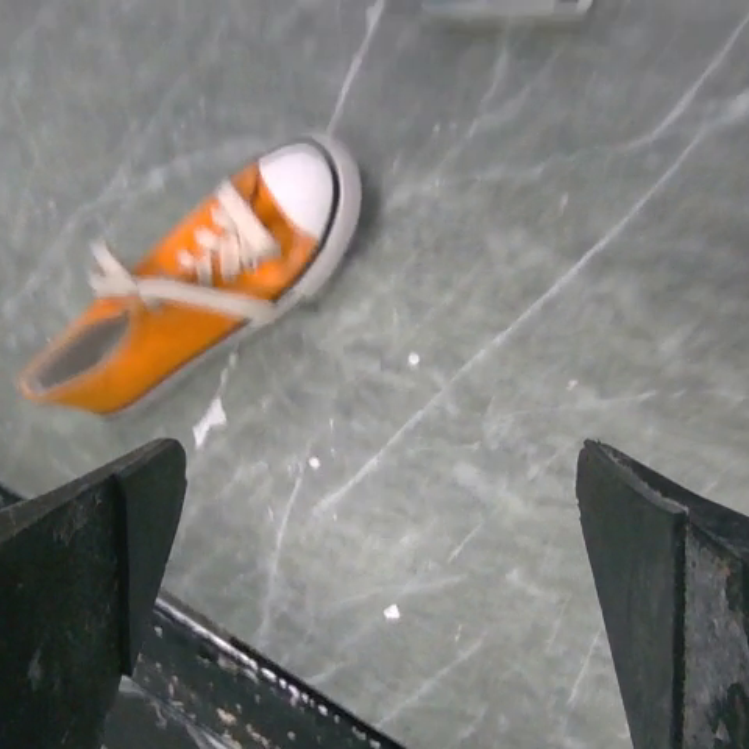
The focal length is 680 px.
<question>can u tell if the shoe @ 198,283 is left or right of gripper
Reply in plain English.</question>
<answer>In the photo, the shoe @ 198,283 is found to the left of the gripper.</answer>
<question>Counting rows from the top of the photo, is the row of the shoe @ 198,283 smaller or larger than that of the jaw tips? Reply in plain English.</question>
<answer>The row number is smaller for the shoe @ 198,283.</answer>
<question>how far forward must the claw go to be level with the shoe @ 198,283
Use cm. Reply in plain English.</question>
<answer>For the fingertips to be even with the shoe @ 198,283, the arm must advance 22.8 centimetres.</answer>
